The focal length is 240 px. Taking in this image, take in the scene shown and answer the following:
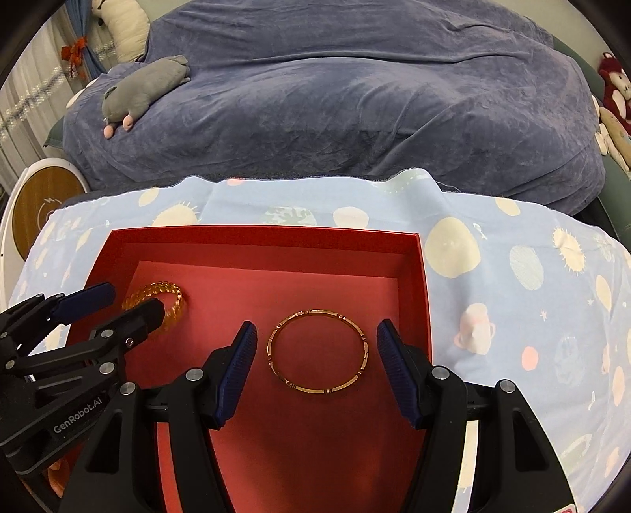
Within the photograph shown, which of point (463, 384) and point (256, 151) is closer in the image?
point (463, 384)

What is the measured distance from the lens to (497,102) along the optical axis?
1.452 ft

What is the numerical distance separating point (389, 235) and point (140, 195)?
313mm

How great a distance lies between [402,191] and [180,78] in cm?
110.6

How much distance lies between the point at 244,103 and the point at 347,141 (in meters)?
0.296

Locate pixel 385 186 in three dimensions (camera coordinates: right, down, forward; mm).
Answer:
(64, -74, 215)

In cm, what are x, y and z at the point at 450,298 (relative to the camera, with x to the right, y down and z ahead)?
(9.1, 2.2, 14.8)

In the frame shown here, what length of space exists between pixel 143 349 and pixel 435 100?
0.729 metres

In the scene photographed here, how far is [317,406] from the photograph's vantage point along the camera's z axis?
0.128 meters

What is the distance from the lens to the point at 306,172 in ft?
2.184

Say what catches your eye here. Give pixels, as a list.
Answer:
- bangle [318,351]

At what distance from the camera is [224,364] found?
0.262ft

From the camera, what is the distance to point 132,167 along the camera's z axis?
657 mm

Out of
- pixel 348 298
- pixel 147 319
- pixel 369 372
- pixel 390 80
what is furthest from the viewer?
pixel 390 80

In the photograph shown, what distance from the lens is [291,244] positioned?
0.491 feet

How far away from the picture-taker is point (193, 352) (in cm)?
14.9

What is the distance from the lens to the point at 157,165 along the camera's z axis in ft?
2.162

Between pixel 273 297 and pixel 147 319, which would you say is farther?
pixel 273 297
